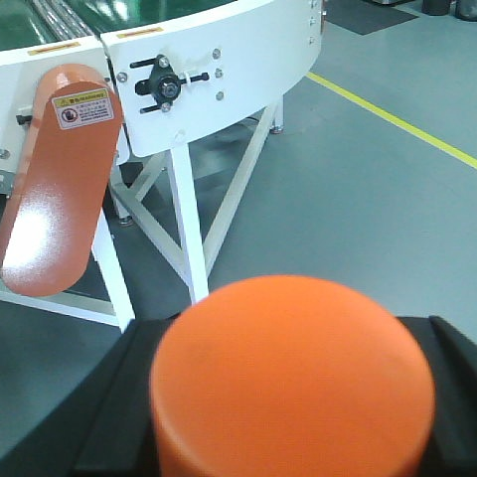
The real-world length of the orange capacitor seen at <46, 231> comes to approximately 375 mm.
From where the picture was taken, the orange capacitor seen at <46, 231> is about 777 mm away.
